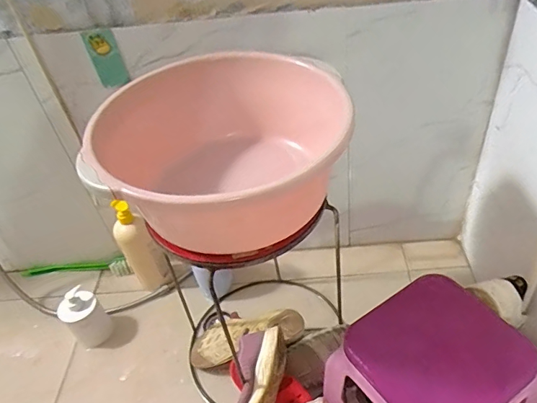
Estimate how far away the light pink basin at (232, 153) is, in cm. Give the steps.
Edges: (79, 151), (344, 151)
True span parallel to the image plane ≈ 37.5 cm
Span in pixels = 344 − 79 = 265 px
Focal length ≈ 460 px
Distance from the camera = focal length × true span / span in pixels = 460 × 37.5 / 265 = 65.1 cm
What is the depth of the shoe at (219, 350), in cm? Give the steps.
Edges: (191, 354), (303, 318)
True span parallel to the image plane ≈ 25.5 cm
Span in pixels = √((303 − 191)² + (354 − 318)²) = 118 px
Distance from the camera = focal length × true span / span in pixels = 460 × 25.5 / 118 = 99.4 cm
